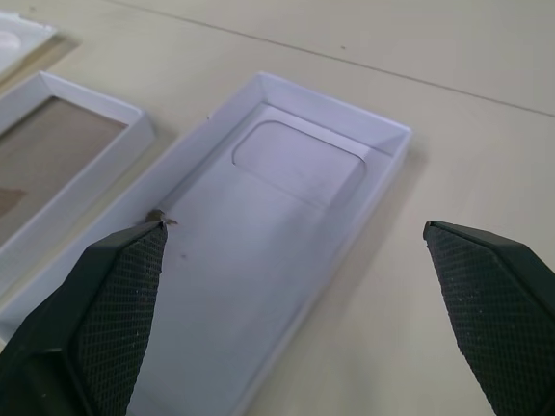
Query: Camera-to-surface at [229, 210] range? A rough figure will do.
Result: Approximately 0.22 m.
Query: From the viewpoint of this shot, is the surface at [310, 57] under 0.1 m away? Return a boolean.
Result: False
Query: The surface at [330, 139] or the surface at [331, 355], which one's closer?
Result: That's the surface at [331, 355].
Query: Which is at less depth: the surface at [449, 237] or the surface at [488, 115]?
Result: The nearer one is the surface at [449, 237].
